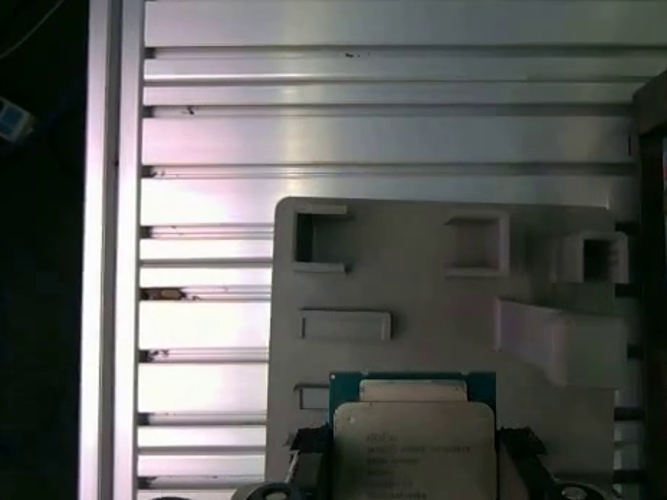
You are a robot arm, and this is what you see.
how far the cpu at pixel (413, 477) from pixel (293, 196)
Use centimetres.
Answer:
24.4 centimetres
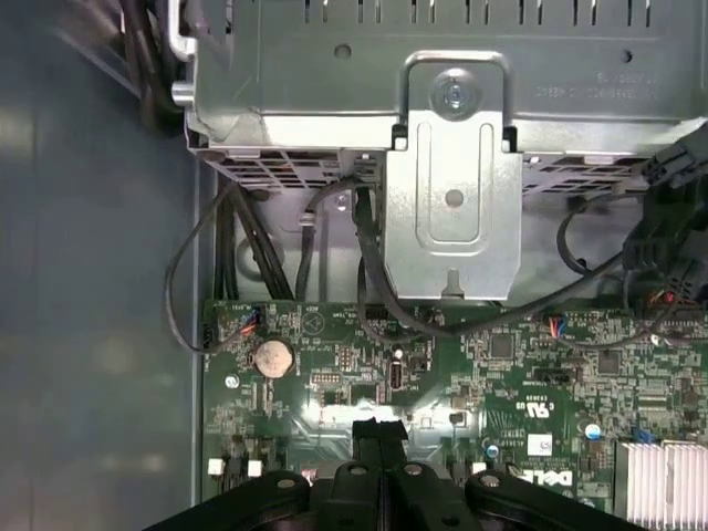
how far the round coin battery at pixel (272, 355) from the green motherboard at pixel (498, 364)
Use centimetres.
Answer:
12.3 centimetres
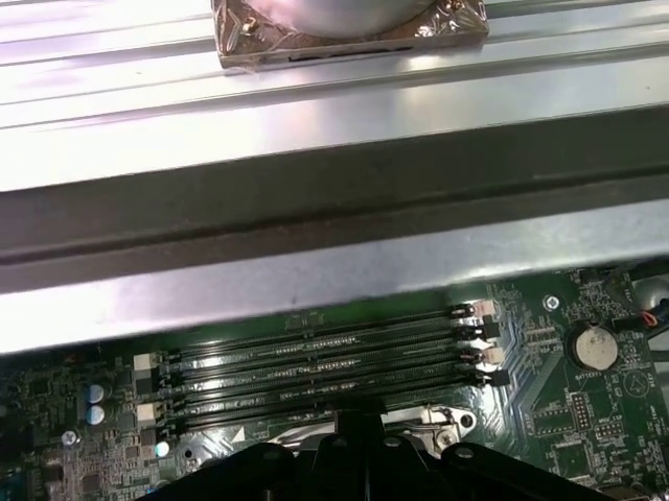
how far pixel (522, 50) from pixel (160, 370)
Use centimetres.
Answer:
26.8 centimetres
